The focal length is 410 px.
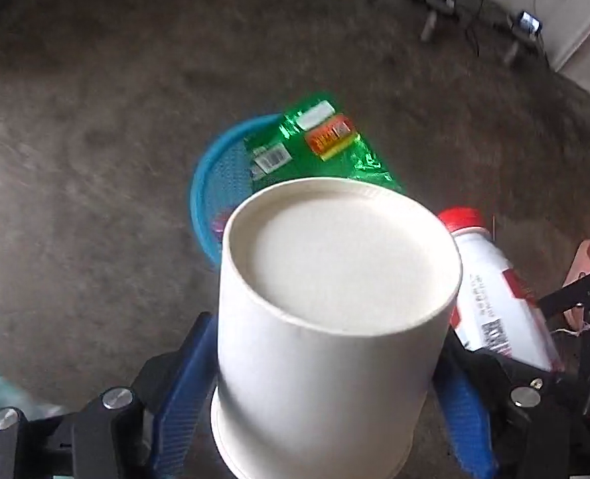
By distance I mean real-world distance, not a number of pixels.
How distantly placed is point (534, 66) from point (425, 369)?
1.433 meters

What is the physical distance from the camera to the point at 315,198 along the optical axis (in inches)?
4.11

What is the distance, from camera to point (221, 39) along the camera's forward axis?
85.9cm

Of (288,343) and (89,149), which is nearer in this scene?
(288,343)

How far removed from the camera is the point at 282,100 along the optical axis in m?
0.818

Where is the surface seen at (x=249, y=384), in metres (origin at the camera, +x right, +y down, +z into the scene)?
(-0.010, 0.032, 0.086)

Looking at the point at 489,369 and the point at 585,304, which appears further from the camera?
the point at 585,304

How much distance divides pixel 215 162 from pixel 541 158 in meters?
0.880

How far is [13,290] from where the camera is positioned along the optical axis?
564 mm

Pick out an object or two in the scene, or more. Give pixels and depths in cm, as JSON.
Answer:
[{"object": "bare concrete floor", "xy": [70, 168], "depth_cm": 66.6}, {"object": "blue basket", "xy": [216, 188], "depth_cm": 50.5}, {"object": "white paper cup", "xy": [328, 334], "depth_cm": 7.1}]

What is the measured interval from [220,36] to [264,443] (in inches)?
37.20

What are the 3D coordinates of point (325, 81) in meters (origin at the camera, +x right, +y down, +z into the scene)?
(0.065, -0.351, 0.863)

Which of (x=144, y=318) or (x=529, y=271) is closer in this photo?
(x=144, y=318)

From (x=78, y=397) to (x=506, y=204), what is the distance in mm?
925

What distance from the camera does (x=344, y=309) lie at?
0.077 meters

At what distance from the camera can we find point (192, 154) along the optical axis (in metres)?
0.727

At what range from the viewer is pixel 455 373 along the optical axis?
0.085m

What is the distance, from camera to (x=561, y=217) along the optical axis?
0.864m
